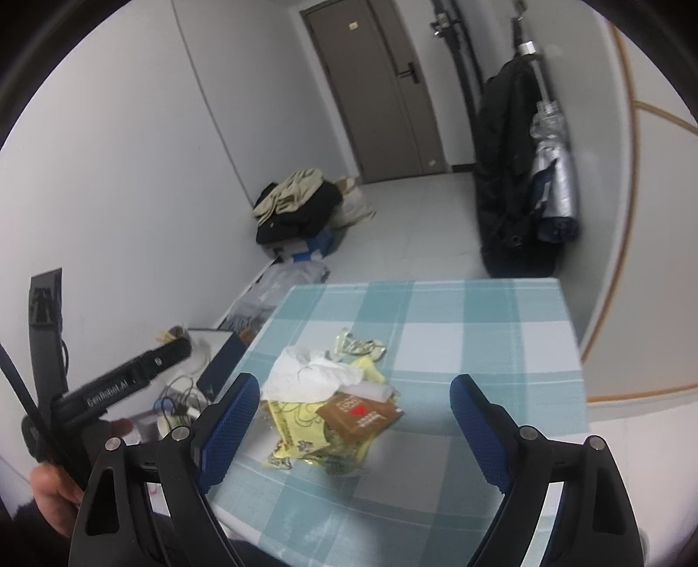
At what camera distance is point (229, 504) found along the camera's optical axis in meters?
0.199

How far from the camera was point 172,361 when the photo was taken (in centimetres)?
15.7

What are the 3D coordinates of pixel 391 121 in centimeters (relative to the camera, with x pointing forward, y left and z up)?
(195.1, -31.3, 157.6)

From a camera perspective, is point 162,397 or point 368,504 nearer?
point 368,504

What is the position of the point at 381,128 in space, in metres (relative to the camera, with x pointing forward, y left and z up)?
(2.019, -0.233, 1.539)

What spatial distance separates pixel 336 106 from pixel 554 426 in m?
2.592

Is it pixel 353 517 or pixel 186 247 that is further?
pixel 186 247

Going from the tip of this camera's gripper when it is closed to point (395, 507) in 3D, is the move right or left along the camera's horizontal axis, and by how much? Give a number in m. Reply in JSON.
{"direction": "right", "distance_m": 0.031}

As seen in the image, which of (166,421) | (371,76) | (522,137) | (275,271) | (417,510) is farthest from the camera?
(371,76)

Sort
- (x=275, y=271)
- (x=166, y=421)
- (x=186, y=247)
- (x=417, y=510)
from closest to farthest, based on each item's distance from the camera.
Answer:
(x=417, y=510) → (x=166, y=421) → (x=186, y=247) → (x=275, y=271)

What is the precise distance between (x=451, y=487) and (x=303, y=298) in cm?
35.1

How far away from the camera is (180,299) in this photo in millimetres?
947

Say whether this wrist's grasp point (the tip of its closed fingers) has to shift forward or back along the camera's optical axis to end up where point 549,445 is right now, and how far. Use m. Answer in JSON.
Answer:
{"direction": "back", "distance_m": 0.072}

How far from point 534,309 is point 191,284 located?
117.4 cm

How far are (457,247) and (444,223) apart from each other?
0.887 ft

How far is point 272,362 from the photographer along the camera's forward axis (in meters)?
0.347

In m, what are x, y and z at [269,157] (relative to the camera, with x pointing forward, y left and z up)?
(1.394, 0.519, 0.874)

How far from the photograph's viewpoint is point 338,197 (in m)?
1.416

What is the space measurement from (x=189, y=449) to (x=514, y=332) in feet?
0.996

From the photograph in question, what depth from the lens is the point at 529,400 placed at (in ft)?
0.657

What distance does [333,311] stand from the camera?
39.0 centimetres

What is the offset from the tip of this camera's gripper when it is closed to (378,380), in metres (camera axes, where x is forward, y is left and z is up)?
(0.136, -0.022, -0.043)

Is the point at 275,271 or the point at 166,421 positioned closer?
the point at 166,421

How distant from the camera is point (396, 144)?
2092mm

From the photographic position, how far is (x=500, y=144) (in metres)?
0.321

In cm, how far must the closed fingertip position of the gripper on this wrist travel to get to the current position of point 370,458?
13.6

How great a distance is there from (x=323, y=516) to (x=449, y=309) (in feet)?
0.892
